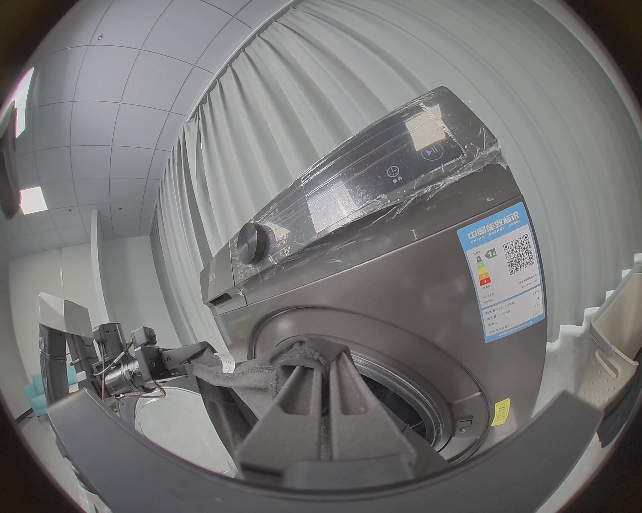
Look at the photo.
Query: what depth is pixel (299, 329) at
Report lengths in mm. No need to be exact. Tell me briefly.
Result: Estimated at 242 mm.
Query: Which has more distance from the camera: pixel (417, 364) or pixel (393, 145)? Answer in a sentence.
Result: The farther one is pixel (417, 364).
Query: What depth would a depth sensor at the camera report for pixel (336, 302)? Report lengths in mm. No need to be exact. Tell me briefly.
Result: Looks like 187 mm.
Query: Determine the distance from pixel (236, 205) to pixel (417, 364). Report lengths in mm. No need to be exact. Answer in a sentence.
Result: My estimate is 1215 mm.
